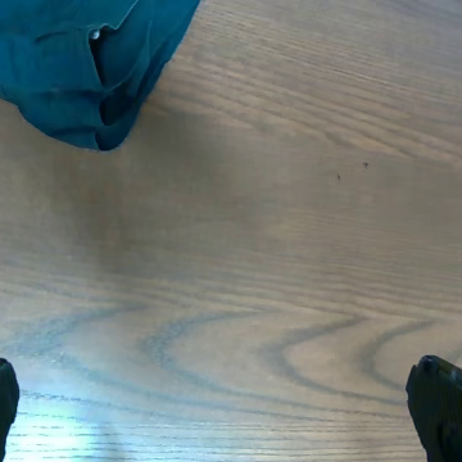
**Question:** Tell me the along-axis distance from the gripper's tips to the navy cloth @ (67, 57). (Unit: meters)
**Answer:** Still 0.250 meters.

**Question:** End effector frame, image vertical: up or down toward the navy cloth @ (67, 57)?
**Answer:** Needs to go up.

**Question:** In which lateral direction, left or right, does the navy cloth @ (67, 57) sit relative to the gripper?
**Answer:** From what I can see, left.

